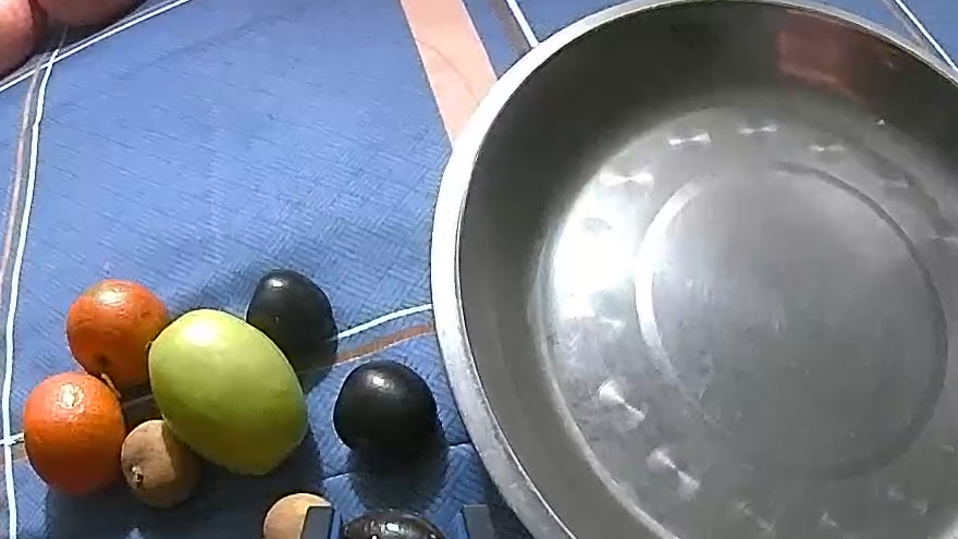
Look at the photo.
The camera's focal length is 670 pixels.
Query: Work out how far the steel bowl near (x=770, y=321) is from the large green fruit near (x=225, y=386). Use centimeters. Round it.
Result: 17
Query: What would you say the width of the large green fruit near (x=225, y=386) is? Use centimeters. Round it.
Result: 5
